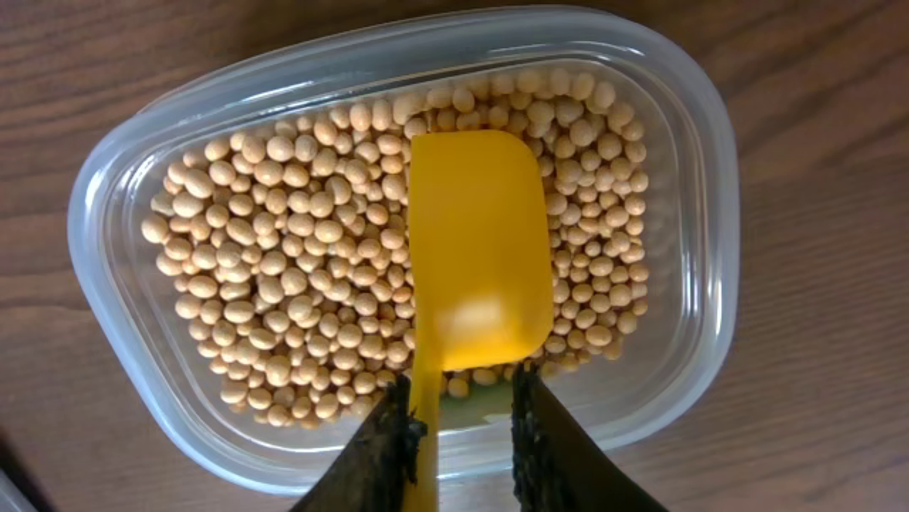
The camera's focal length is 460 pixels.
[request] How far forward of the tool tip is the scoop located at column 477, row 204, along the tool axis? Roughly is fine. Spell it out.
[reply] three centimetres
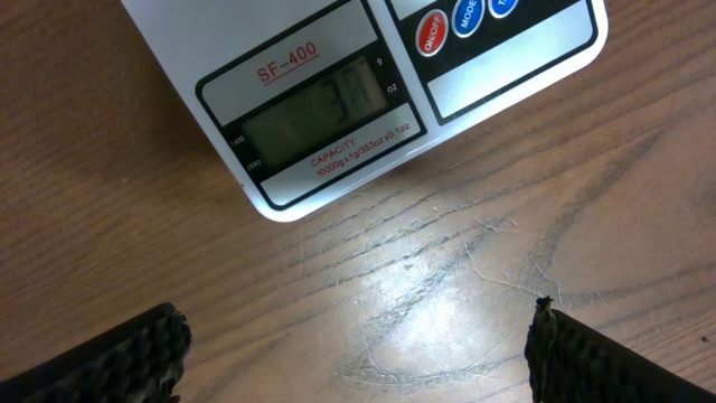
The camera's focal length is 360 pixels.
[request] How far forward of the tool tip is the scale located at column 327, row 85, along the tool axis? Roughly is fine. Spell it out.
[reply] seven centimetres
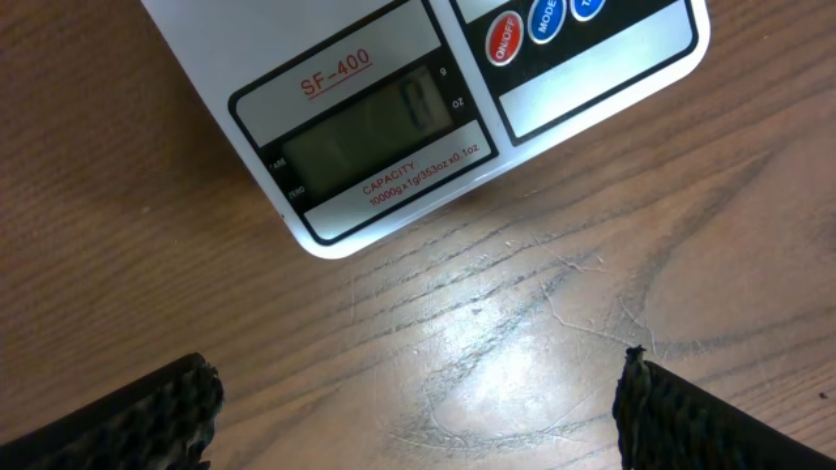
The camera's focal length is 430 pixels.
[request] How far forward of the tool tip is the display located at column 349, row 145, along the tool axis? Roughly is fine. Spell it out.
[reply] six centimetres
